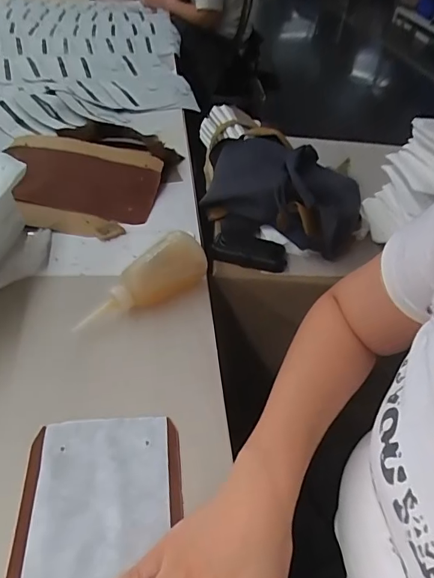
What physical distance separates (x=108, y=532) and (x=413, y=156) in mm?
619

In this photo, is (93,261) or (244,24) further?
(244,24)

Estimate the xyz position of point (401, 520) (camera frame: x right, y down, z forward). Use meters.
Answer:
(0.105, 0.131, 0.249)

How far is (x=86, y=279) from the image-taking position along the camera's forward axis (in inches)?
21.48

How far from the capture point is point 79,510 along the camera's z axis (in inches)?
13.80

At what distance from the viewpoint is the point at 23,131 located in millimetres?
750

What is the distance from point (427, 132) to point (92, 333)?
0.523 metres

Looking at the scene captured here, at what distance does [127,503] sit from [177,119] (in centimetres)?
86.9

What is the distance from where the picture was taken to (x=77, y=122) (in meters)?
0.780

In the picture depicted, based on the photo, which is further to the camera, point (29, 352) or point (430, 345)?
point (29, 352)

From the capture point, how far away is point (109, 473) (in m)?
0.376

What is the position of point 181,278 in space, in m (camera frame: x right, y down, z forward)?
(-0.042, -0.013, 0.521)

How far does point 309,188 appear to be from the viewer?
1.954 feet

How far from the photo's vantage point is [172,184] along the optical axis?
740mm

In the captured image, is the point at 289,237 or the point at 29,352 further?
the point at 289,237

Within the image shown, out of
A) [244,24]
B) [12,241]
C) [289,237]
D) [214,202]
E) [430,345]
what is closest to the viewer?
[430,345]

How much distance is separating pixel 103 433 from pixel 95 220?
32.6 centimetres

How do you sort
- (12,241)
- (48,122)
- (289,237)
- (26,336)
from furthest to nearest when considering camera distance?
1. (48,122)
2. (289,237)
3. (12,241)
4. (26,336)

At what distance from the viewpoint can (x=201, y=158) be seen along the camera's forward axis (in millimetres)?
965

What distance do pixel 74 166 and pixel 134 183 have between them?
9.8cm

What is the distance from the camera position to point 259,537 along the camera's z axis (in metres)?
0.312

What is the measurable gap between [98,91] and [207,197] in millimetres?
486

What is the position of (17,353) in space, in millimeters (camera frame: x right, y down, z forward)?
(-208, 67, 455)
